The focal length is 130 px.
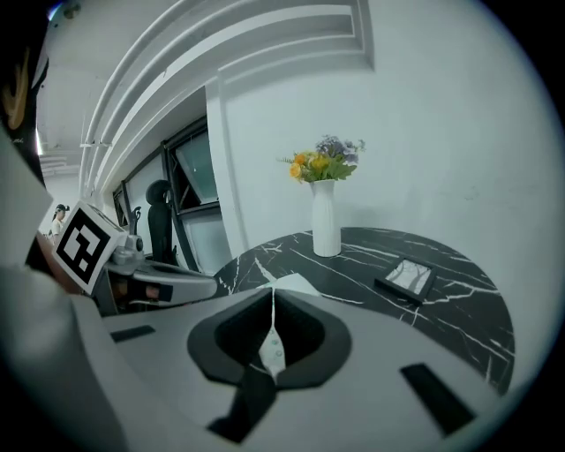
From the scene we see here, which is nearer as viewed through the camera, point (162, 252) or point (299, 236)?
point (299, 236)

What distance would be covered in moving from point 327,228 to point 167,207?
3.294 ft

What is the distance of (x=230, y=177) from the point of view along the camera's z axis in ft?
2.407

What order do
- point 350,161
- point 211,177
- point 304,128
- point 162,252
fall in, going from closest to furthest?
point 350,161, point 304,128, point 162,252, point 211,177

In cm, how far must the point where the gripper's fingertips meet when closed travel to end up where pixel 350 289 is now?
24.1

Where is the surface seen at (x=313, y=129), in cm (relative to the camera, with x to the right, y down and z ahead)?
(18.8, -49.1, 58.5)

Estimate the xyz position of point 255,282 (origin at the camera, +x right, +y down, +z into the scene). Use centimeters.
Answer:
(-5.8, 15.6, 33.8)

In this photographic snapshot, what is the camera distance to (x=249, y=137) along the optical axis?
675mm

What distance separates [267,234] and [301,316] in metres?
0.733

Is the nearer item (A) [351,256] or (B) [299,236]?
(A) [351,256]

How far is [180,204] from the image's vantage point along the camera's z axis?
1332 mm

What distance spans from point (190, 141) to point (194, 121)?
263 mm

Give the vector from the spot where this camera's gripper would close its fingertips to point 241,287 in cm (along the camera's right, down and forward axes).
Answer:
(-8.7, 11.2, 21.8)

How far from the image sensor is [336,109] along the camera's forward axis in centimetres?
52.3

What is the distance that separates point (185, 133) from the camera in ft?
3.300

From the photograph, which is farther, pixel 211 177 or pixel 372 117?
pixel 211 177

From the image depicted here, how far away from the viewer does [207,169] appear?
1290 mm

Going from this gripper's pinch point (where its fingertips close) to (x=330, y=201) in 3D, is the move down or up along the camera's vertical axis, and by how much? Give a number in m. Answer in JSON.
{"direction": "up", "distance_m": 0.122}

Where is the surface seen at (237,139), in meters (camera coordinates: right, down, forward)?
(-0.239, -0.506, 0.696)

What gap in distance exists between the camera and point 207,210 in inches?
48.21

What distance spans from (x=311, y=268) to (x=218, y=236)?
1.189 metres

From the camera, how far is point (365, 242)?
447 mm

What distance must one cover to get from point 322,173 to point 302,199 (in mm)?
326

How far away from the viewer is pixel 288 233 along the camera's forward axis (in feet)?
2.516

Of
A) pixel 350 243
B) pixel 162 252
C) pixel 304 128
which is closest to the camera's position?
pixel 350 243

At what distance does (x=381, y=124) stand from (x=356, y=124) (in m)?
0.143

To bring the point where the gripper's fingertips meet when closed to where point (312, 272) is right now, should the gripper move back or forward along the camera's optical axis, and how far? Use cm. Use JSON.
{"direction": "forward", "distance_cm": 23.9}
